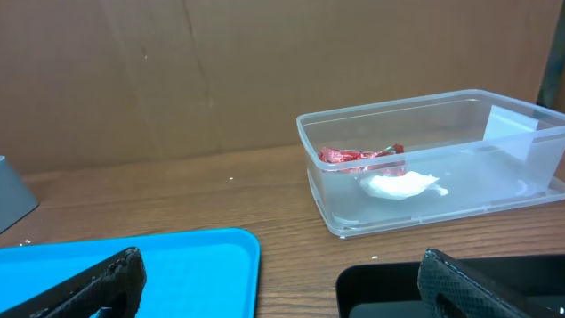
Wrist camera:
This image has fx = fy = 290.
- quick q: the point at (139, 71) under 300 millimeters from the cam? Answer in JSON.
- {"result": false}
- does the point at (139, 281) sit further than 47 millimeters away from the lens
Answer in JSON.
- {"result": true}
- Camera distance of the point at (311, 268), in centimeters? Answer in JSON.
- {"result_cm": 32.3}
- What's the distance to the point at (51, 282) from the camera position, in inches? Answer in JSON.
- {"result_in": 13.8}
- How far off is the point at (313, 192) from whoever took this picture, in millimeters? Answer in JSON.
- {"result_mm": 438}
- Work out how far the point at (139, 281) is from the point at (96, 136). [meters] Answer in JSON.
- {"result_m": 0.661}
